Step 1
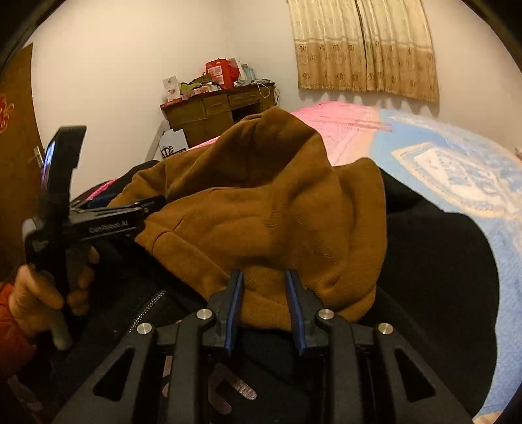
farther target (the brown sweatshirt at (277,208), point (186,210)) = point (186,210)
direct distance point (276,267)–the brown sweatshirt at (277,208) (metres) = 0.035
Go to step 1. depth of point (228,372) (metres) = 0.091
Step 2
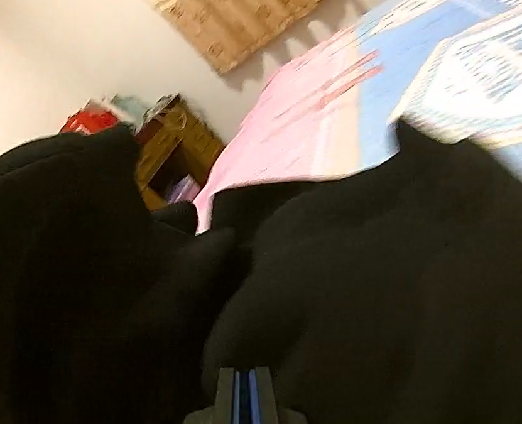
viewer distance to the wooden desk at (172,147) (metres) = 2.071
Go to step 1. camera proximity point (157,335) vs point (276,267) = point (157,335)
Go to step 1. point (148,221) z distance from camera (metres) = 0.153
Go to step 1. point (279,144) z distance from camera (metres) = 0.138
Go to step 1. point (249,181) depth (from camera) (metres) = 0.156
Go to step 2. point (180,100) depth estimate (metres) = 2.274
